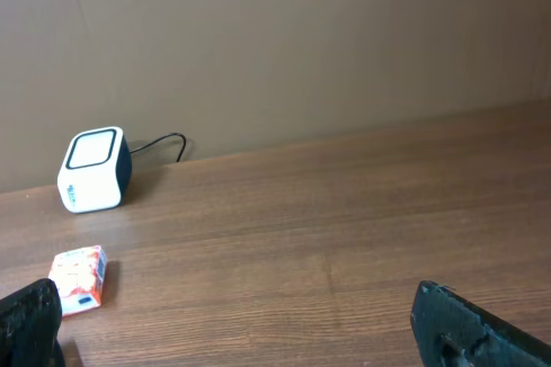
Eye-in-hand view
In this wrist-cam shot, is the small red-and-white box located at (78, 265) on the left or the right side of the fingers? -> Left.
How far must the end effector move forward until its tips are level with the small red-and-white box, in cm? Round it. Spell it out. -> Twenty-three centimetres.
